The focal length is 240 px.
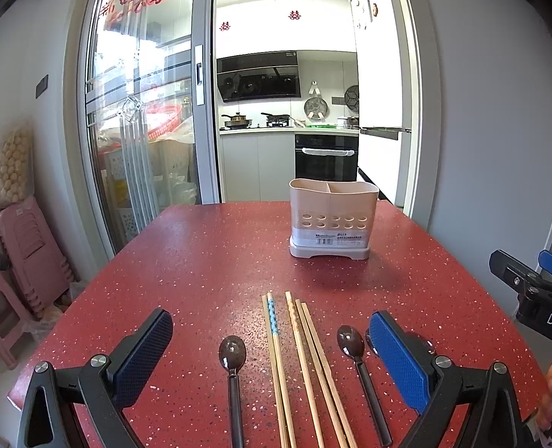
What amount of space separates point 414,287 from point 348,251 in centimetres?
13.8

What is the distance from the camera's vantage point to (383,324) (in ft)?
0.295

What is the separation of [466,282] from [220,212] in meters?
0.642

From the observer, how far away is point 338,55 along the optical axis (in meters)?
1.813

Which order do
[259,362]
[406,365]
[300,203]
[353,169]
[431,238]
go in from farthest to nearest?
[353,169]
[431,238]
[300,203]
[259,362]
[406,365]

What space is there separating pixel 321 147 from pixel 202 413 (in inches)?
82.27

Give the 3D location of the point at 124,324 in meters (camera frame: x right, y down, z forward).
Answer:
(-0.220, 0.141, 0.266)

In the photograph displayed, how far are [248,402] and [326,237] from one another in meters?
0.298

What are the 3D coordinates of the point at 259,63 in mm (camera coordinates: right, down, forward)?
(-155, -1630, 1974)

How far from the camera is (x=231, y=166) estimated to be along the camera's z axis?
87.01 inches

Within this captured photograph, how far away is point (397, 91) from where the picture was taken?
0.646 meters

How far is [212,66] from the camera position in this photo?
623mm

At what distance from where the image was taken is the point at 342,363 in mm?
220

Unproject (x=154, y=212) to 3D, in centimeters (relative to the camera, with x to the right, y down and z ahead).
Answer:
(-50.3, -5.5, 88.6)

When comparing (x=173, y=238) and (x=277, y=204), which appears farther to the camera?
(x=277, y=204)

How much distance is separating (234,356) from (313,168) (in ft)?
6.594

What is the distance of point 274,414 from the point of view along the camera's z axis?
0.547ft

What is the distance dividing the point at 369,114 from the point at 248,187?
1.407 metres

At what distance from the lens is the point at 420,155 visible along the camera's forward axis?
0.553 metres

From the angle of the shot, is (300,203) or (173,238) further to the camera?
(173,238)

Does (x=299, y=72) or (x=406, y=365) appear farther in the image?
(x=299, y=72)

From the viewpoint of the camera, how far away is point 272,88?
2.278m

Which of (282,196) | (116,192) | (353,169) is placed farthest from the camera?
(282,196)
